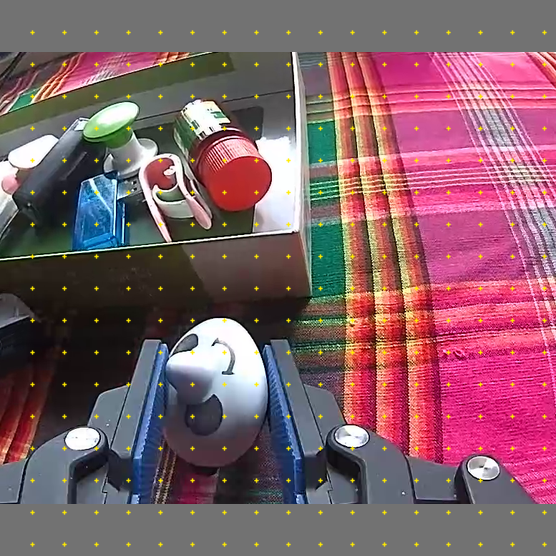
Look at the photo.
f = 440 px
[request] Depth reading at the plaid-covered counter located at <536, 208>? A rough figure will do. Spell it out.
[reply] six inches
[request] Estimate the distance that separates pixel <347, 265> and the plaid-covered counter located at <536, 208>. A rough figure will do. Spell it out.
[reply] three inches
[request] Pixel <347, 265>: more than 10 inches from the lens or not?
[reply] nope
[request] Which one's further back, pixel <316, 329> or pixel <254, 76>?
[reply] pixel <254, 76>
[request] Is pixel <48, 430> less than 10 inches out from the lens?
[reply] yep
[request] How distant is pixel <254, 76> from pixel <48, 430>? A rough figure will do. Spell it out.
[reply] eight inches
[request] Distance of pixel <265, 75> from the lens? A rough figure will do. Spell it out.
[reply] nine inches
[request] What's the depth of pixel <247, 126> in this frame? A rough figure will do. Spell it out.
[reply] nine inches
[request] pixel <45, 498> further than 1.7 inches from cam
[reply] yep
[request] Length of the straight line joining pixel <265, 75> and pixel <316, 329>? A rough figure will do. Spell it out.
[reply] six inches
